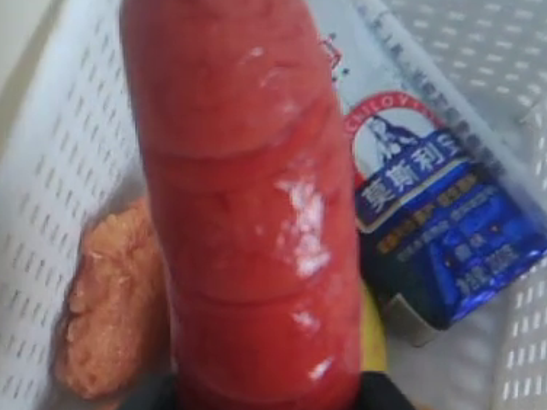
Let me know the depth of the spot at pixel (232, 244). 8.5 centimeters.
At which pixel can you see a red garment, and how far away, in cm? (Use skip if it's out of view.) skip
Find the depth of the spot at pixel (205, 259). 8.6 centimeters.
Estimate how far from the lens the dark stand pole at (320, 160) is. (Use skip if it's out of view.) skip
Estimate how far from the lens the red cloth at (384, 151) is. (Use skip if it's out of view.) skip
Check whether the distance from the camera to the sausage at (249, 227) exceeds 13 centimeters. (Y/N)
(Use skip if it's out of view.) N.
